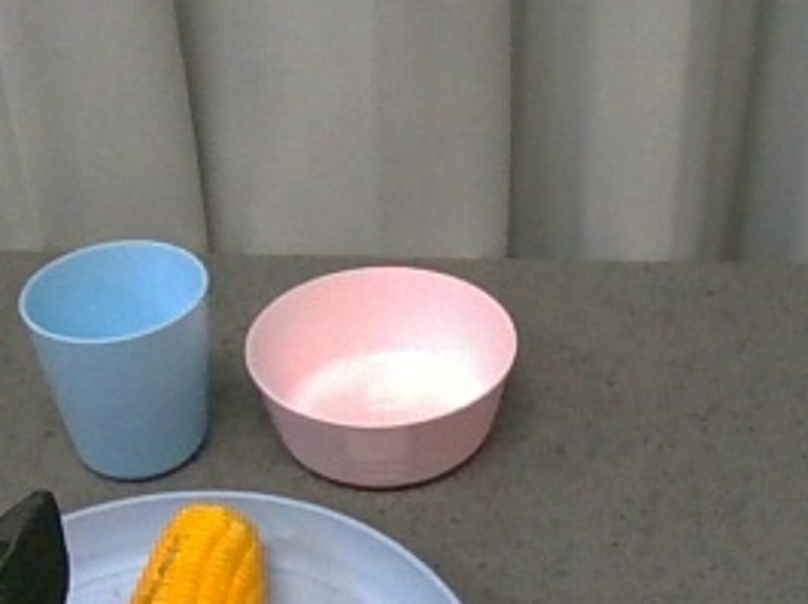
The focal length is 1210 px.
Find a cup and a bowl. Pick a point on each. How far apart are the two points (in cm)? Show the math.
Cup: at (147, 356), depth ~ 48.5 cm
Bowl: at (375, 365), depth ~ 58.5 cm
Difference across the image ~ 8.7 cm
Depth difference = 58.5 - 48.5 = 10.0 cm
Straight-line distance = sqrt(difference across the image**2 + depth difference**2) = sqrt(8.7**2 + 10.0**2) = 13.3 cm
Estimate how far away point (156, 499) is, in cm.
47.0
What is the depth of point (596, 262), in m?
0.68
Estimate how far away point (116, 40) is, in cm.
62.1
